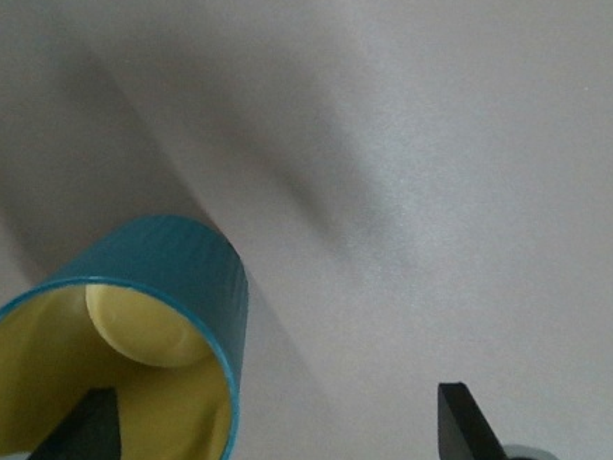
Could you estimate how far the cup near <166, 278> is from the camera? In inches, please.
6.5 inches
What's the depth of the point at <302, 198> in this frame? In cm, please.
24.2 centimeters
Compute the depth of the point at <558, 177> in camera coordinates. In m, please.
0.243 meters
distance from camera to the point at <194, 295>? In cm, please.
16.8 centimeters
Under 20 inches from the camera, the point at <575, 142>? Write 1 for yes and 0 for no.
1
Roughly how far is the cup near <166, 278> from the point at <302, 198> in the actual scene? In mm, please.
92 millimeters
